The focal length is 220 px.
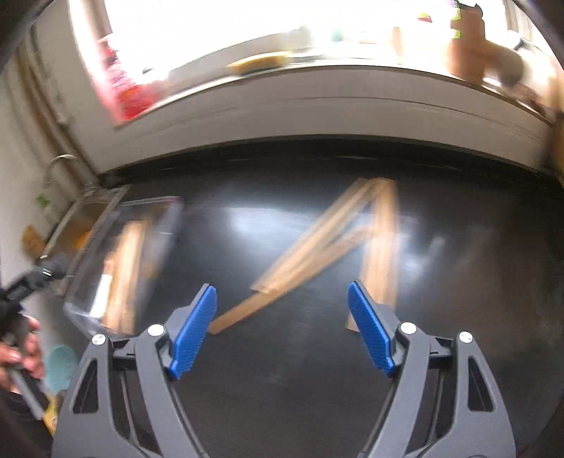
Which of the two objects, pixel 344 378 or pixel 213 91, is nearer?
pixel 344 378

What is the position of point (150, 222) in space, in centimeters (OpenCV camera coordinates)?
(-26.3, -1.9, 36.9)

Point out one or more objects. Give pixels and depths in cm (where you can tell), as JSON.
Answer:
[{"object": "bin", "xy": [166, 210]}, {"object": "tap", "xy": [67, 156]}, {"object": "white windowsill", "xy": [316, 102], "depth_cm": 32.1}]

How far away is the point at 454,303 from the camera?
0.186 meters

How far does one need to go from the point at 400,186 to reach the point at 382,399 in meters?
0.300

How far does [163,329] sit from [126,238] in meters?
0.401

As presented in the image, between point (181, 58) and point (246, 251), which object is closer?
point (246, 251)

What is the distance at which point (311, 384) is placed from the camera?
0.582 ft

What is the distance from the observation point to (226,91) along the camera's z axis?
1.087ft

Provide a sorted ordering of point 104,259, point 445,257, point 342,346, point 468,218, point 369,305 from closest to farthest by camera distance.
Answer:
point 369,305
point 342,346
point 445,257
point 468,218
point 104,259

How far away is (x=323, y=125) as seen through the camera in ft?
1.166

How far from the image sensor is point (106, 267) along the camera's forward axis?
32.1cm

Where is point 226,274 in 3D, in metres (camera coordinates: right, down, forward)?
(-0.077, 0.057, 0.278)

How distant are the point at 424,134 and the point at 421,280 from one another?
0.265 m

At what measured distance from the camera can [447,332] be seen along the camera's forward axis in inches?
6.69

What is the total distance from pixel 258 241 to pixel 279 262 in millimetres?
48

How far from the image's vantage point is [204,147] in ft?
1.464

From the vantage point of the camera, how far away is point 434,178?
30.5 centimetres
